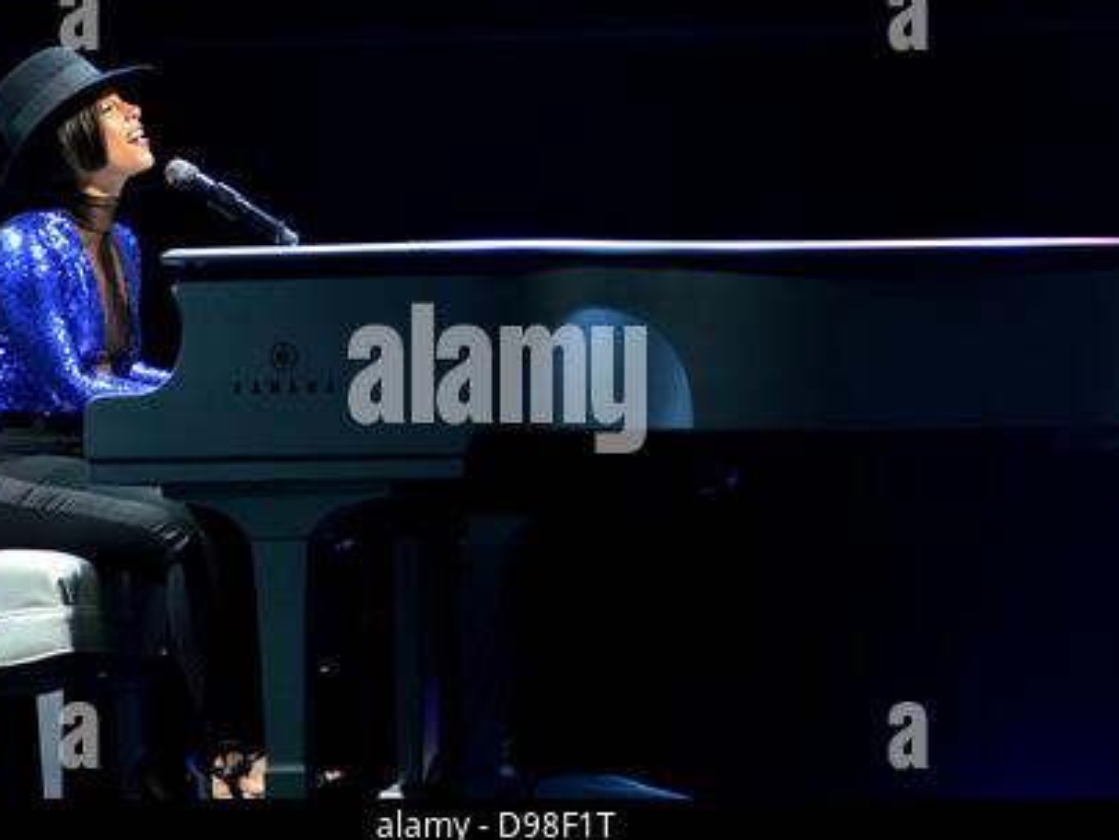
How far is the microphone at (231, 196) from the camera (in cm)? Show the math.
Edges: (165, 165), (299, 242)
Actual span across the view ≈ 21.6 cm
Apparent span = √((299 − 165)² + (242 − 165)²) = 155 px
Focal length ≈ 4680 px
Distance from the camera = focal length × actual span / apparent span = 4680 × 21.6 / 155 = 652.2 cm
